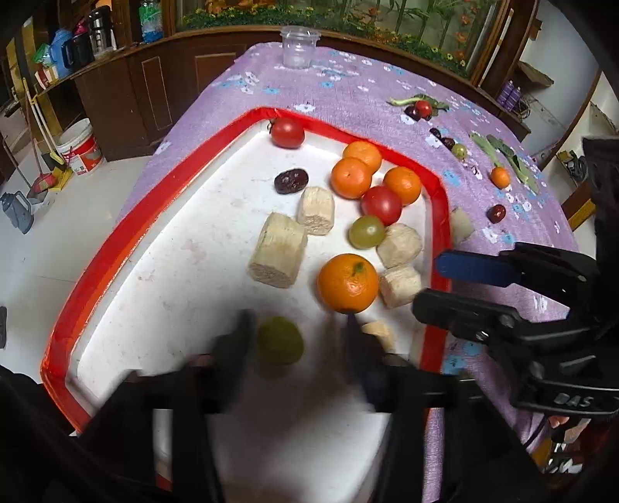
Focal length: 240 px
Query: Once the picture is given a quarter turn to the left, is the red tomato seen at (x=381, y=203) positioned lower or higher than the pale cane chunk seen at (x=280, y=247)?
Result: Higher.
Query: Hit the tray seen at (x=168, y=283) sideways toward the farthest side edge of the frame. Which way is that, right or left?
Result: Right.
